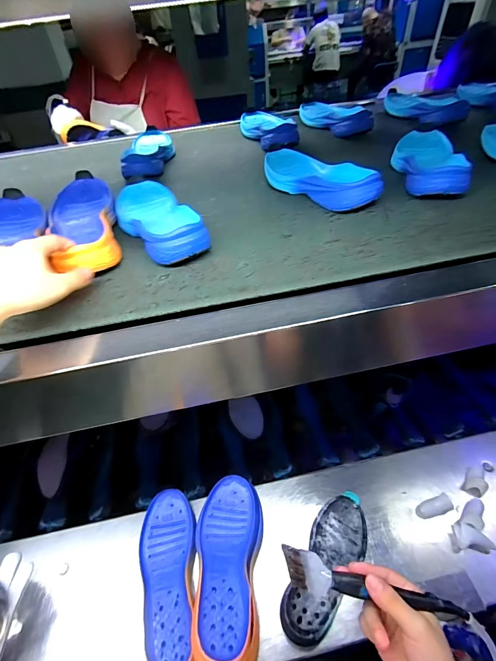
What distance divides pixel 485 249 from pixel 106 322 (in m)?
0.417

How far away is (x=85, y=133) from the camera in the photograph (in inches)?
34.57

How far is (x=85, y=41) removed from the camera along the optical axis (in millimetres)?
1007

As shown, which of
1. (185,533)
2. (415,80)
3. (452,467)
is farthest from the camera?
(415,80)

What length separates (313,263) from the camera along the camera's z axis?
370 mm

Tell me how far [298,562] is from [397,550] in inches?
11.70

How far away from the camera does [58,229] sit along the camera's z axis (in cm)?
42.4

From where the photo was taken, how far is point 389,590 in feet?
0.964

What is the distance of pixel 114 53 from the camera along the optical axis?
3.446ft

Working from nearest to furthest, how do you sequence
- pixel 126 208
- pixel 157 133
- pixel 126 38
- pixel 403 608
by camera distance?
pixel 403 608 → pixel 126 208 → pixel 157 133 → pixel 126 38

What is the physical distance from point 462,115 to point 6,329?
870mm

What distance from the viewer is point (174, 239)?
0.373m

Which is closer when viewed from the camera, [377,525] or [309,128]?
[377,525]

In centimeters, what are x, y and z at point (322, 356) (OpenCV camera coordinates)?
(15.6, 5.6, 67.2)

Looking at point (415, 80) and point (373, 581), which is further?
point (415, 80)

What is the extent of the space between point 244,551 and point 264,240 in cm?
45.8

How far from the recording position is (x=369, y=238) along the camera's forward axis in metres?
0.399

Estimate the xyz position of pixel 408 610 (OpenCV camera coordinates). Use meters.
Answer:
(0.145, 0.253, 0.282)

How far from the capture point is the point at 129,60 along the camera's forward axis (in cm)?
108.4

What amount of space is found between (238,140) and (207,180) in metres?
0.228

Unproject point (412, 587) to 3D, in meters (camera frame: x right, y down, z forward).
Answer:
(0.163, 0.255, 0.311)

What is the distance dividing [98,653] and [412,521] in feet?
2.054

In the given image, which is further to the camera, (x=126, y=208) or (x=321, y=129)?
(x=321, y=129)
